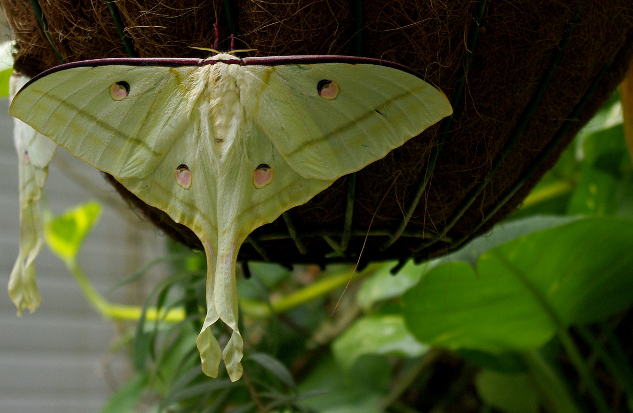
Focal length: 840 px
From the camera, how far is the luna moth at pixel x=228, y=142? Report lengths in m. Somewhere near 0.21 m.
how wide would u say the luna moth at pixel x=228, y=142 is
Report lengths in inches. Around 4 in across.
